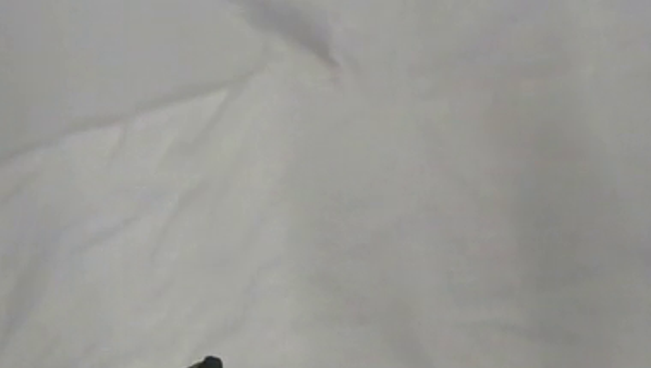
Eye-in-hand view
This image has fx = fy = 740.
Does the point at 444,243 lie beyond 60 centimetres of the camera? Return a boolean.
false
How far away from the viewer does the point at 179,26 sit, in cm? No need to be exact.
37
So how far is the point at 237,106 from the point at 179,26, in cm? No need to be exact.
5
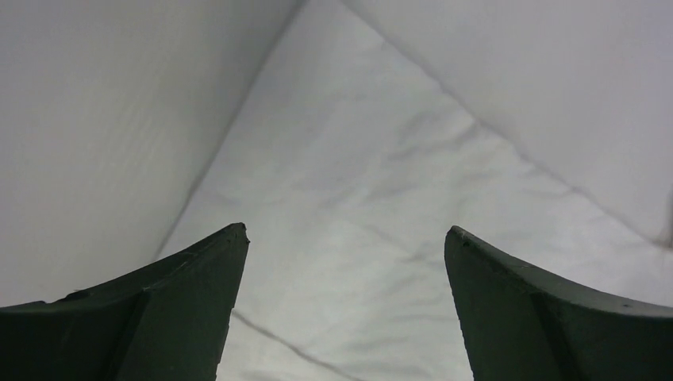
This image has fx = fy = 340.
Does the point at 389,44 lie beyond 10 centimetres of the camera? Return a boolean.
true
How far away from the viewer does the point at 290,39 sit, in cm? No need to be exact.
22
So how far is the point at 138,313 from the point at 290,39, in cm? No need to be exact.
19
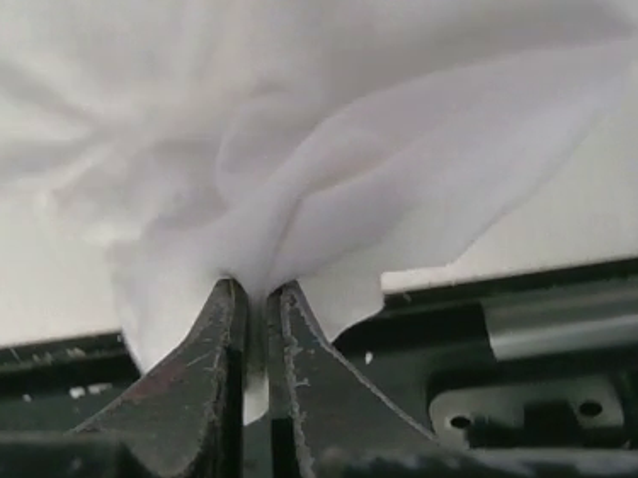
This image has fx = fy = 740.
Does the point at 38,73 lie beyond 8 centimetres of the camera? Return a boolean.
true
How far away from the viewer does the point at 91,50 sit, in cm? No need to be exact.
20
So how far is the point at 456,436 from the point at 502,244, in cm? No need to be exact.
7
